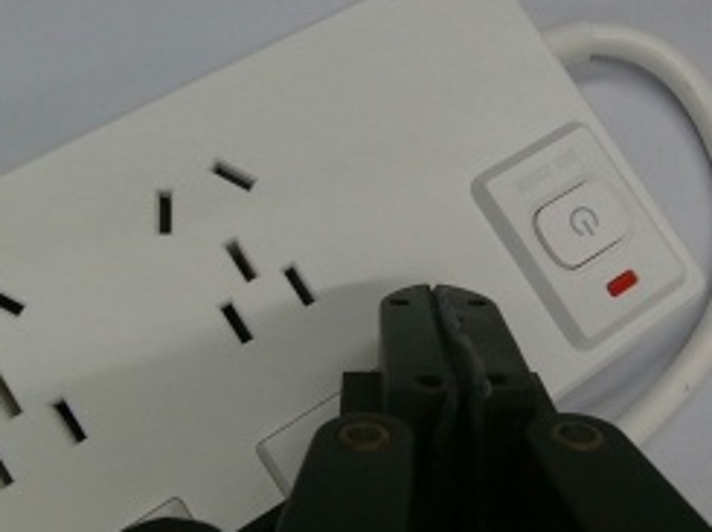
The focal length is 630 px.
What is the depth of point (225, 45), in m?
0.143
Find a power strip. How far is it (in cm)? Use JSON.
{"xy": [65, 356], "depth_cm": 10.4}
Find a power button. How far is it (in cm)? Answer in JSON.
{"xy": [579, 219], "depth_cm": 11.9}
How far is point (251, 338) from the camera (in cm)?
10.9
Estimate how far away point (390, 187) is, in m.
0.118
